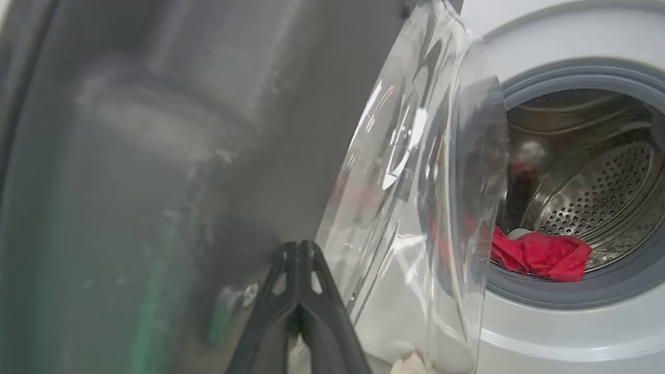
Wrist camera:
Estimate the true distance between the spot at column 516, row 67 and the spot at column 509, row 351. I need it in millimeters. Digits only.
426
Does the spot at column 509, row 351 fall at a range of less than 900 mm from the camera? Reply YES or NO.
YES
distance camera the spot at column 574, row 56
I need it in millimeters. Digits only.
413
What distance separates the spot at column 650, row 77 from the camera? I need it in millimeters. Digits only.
369
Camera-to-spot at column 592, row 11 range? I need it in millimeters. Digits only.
386
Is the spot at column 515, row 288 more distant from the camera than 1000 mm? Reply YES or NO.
NO
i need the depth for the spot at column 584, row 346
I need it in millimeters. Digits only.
470
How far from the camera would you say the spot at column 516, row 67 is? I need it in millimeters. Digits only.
444
